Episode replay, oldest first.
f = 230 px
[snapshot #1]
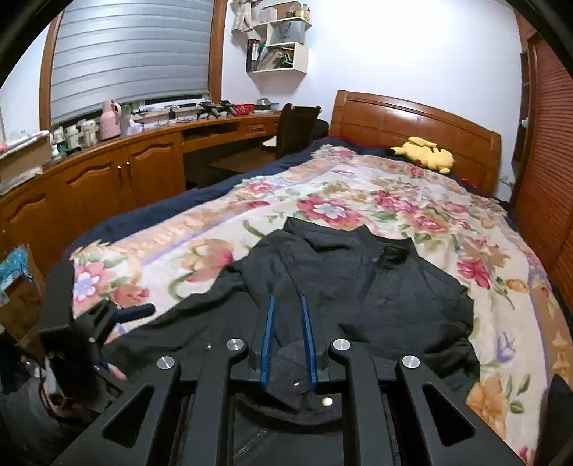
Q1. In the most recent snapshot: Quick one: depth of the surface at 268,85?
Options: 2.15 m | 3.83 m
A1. 2.15 m

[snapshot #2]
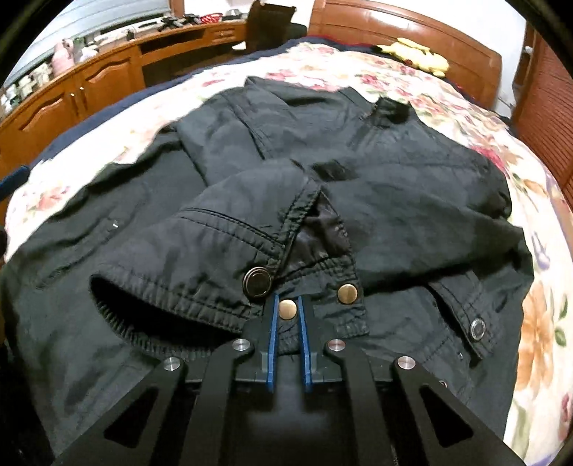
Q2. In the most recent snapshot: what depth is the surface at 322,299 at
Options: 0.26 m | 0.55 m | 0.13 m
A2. 0.13 m

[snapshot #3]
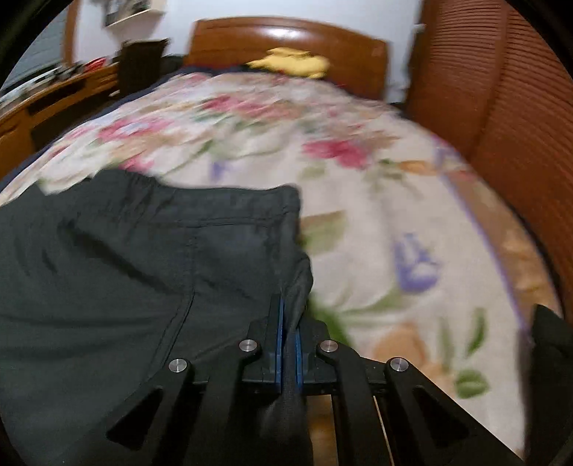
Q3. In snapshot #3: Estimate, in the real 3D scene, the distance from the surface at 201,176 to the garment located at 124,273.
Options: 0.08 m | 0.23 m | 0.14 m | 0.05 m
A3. 0.23 m

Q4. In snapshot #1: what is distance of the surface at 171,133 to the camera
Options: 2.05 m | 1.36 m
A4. 1.36 m

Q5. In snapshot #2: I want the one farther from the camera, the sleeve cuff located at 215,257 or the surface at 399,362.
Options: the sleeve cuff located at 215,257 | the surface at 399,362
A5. the sleeve cuff located at 215,257

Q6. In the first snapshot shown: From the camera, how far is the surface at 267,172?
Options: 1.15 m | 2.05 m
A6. 1.15 m

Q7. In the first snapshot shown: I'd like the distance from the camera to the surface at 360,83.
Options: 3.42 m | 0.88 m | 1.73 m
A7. 1.73 m

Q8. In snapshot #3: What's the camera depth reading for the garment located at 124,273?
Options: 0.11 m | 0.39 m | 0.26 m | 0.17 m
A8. 0.17 m

